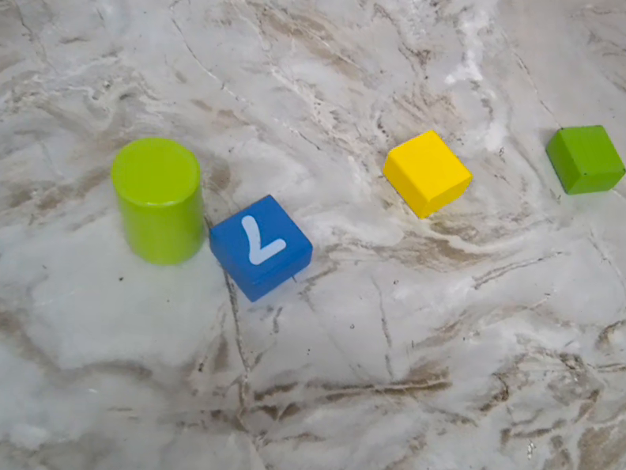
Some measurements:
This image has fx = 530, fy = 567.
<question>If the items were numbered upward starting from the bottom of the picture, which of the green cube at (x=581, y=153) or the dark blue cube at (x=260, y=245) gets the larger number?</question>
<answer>The green cube</answer>
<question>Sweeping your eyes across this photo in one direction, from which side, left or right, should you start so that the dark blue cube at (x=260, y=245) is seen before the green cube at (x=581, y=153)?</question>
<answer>Left</answer>
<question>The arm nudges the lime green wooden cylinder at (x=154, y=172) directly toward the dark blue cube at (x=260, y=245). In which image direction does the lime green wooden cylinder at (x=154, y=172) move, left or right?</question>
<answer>Right</answer>
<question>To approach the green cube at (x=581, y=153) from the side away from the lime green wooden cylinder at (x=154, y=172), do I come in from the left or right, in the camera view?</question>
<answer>Right</answer>
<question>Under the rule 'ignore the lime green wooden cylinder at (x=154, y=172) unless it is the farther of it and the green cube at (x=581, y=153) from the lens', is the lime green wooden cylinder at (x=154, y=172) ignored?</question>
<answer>Yes</answer>
